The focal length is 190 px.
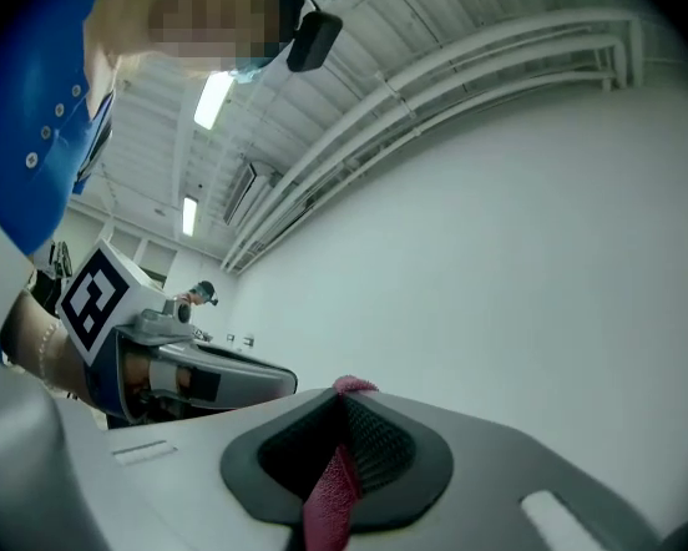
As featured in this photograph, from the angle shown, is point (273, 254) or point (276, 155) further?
point (273, 254)

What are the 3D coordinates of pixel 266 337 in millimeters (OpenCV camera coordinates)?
(-879, 687, 1952)

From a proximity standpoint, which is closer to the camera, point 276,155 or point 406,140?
point 406,140

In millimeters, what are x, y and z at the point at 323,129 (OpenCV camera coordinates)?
(-180, -1337, 1495)

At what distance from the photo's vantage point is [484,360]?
57.7cm

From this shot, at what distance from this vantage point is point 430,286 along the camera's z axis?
87.0 cm

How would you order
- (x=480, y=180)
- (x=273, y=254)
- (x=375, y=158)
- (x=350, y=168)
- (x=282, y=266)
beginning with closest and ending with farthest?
(x=480, y=180), (x=375, y=158), (x=350, y=168), (x=282, y=266), (x=273, y=254)

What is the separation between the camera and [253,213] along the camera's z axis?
7.378 ft

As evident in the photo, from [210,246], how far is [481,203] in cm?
457.7

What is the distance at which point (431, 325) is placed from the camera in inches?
31.12

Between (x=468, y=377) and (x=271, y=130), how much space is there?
2.33 metres

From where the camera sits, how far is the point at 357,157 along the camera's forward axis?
148.0 centimetres

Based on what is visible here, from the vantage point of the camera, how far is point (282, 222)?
244.1 cm

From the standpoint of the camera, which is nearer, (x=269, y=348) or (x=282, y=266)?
(x=269, y=348)

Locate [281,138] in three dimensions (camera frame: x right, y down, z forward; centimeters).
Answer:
(-60.8, -135.5, 160.6)

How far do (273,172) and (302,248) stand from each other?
2.995 ft

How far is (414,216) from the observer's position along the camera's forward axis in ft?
3.60

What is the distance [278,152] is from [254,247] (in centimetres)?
179.9

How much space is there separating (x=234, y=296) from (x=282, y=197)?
2.80 metres

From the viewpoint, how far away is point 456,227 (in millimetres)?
873

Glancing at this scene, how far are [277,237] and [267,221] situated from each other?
0.37m

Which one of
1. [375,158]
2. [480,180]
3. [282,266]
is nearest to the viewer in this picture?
[480,180]

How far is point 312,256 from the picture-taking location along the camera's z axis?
1.83m
